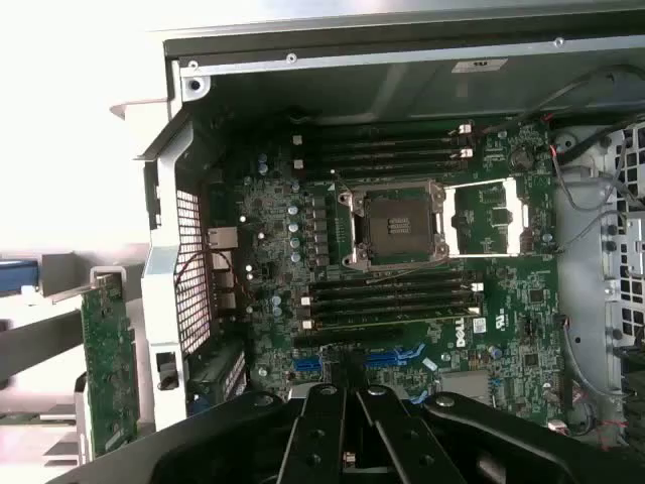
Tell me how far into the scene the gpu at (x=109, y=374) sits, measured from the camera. 312mm
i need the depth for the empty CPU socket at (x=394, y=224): 349mm
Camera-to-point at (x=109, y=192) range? 366mm
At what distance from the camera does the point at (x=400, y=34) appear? 200mm
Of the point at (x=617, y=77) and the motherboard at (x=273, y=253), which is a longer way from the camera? The motherboard at (x=273, y=253)
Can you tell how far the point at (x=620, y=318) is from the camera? 364mm
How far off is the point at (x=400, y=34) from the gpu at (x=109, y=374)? 315mm
